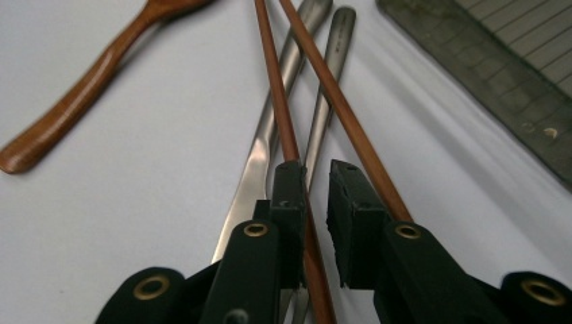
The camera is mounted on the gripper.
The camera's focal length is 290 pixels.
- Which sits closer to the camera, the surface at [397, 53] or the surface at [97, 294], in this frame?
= surface at [97, 294]
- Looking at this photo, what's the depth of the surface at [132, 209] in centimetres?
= 13.4
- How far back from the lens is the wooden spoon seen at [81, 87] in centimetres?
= 15.3
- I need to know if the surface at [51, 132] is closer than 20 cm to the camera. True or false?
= True
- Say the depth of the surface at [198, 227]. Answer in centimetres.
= 12.9
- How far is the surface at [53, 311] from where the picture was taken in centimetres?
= 12.0
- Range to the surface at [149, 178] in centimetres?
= 13.9
